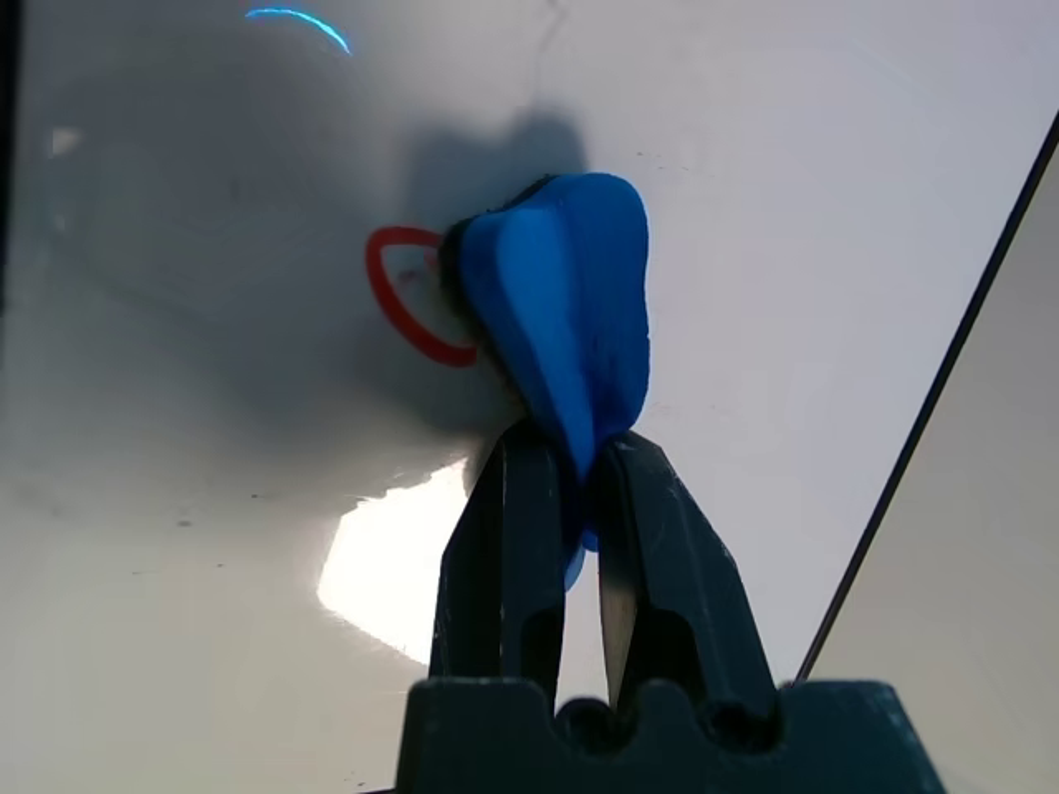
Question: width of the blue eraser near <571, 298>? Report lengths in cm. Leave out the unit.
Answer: 3.0

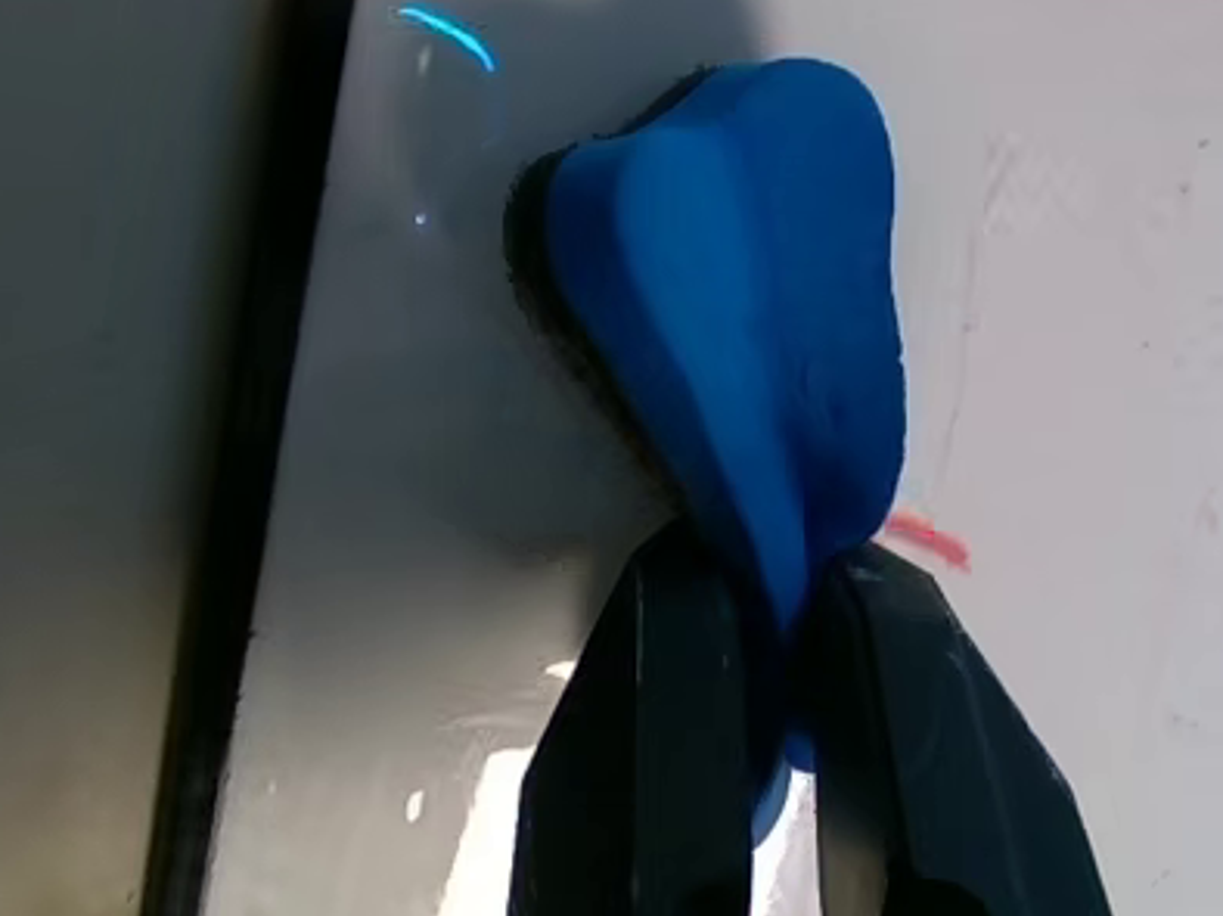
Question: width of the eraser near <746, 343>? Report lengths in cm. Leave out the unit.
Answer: 4.1

